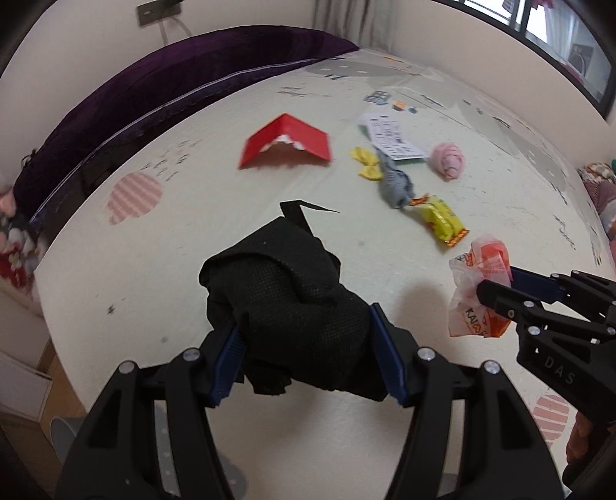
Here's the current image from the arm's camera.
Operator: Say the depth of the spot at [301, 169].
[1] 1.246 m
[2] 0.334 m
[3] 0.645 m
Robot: 2
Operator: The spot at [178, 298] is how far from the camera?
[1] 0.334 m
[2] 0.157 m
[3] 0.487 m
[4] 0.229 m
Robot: 4
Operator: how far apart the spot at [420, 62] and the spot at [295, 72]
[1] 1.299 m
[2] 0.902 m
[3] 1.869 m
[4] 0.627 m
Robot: 2
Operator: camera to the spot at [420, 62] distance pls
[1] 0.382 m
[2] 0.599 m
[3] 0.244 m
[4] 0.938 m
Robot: 4
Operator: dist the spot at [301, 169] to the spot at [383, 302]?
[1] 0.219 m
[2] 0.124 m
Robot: 1
